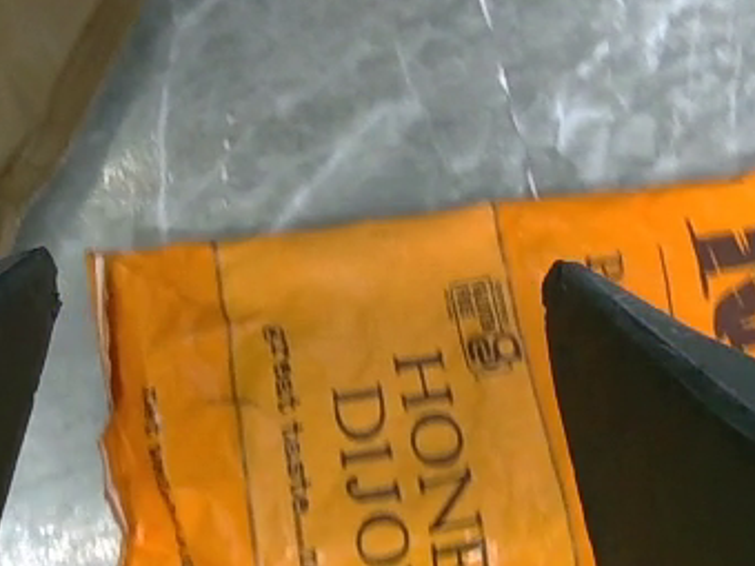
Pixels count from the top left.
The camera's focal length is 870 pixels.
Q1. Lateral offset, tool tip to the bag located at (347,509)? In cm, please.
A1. 1.0 cm to the right.

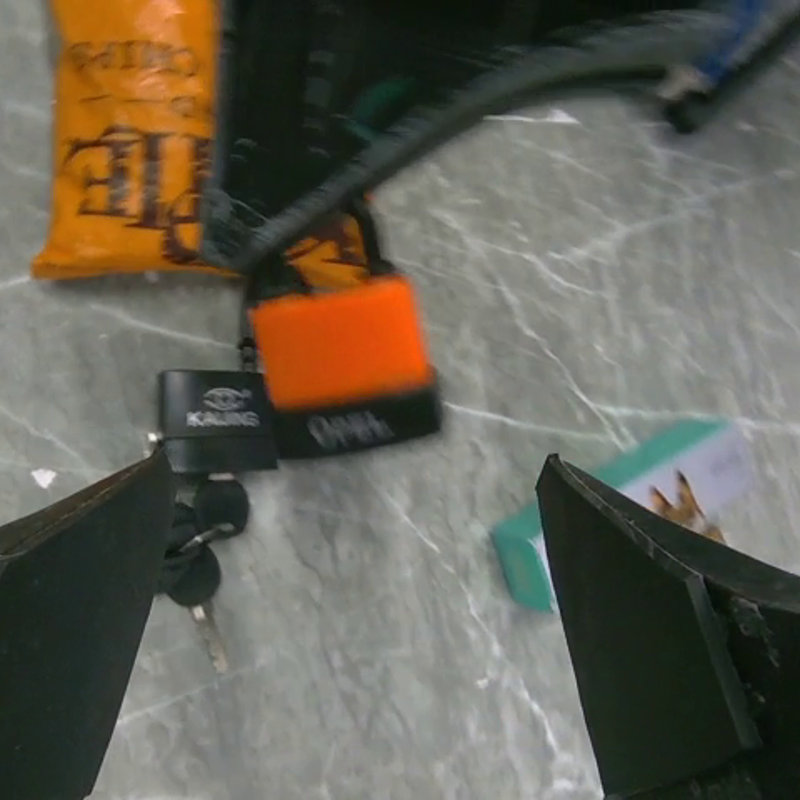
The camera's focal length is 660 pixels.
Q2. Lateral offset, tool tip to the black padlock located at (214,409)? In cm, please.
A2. 6.9 cm to the left.

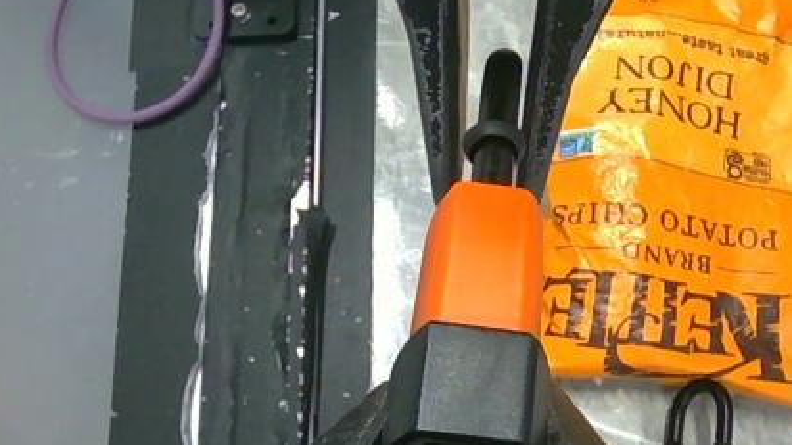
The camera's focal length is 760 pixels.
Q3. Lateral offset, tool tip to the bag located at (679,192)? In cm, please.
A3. 10.8 cm to the right.

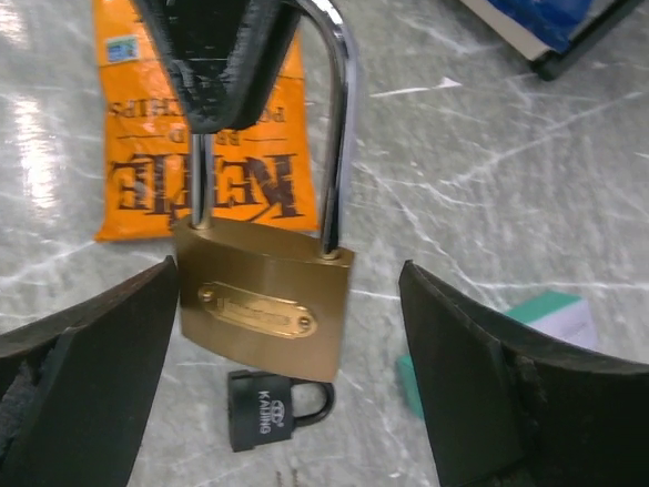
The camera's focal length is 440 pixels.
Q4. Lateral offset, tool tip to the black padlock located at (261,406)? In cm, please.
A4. 2.6 cm to the left.

